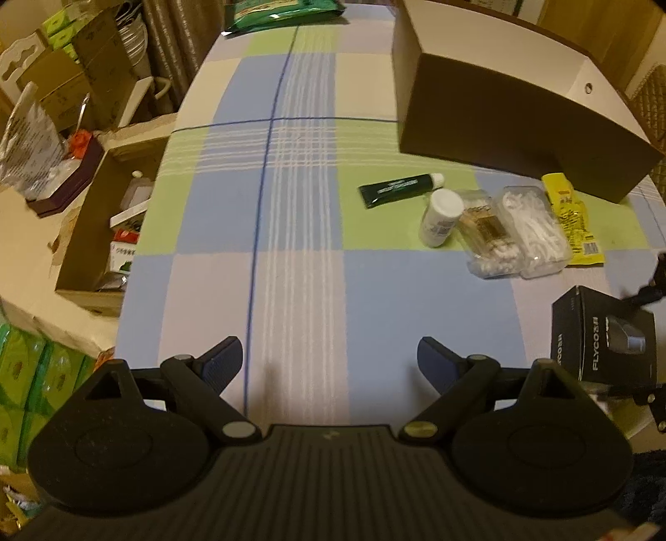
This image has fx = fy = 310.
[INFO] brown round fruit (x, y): not visible
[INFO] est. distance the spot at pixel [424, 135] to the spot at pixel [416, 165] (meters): 0.034
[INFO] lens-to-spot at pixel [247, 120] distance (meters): 0.327
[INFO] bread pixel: not in this picture
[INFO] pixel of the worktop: [300, 291]
